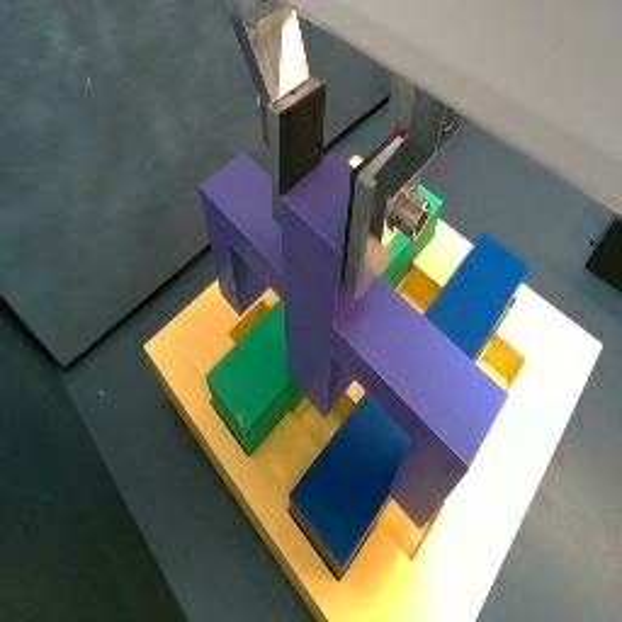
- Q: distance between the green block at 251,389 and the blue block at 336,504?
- 6.7 centimeters.
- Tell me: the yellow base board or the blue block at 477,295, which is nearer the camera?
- The yellow base board.
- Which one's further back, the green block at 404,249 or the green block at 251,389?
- The green block at 404,249.
